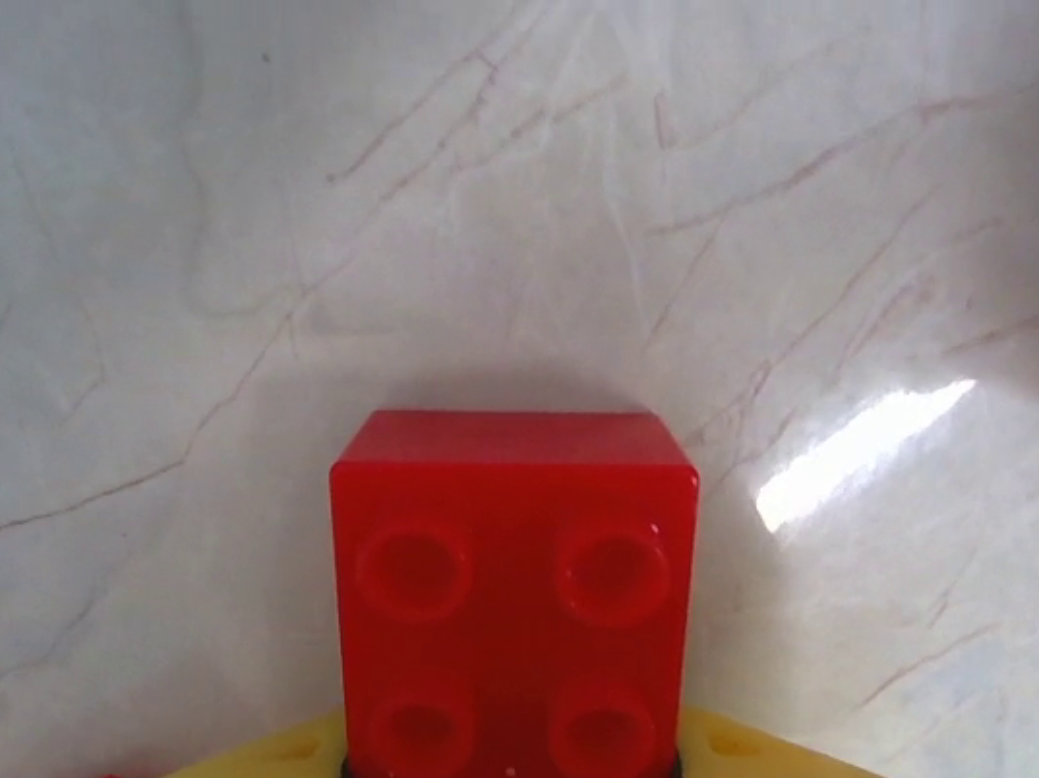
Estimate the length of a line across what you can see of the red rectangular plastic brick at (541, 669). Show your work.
Real size ≈ 3.1 cm
Edges: (345, 669), (680, 669)
Apparent size = 680 − 345 = 335 px
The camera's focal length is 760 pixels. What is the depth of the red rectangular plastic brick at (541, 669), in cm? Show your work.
Depth = focal length × real size ÷ apparent size = 760 × 3.1 ÷ 335 = 7.0 cm
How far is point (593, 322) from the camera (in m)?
0.079
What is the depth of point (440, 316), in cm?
7.9
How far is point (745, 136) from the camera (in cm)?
7.3
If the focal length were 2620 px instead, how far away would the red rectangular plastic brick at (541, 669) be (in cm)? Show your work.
Depth = focal length × real size ÷ apparent size = 2620 × 3.1 ÷ 335 = 24.2 cm
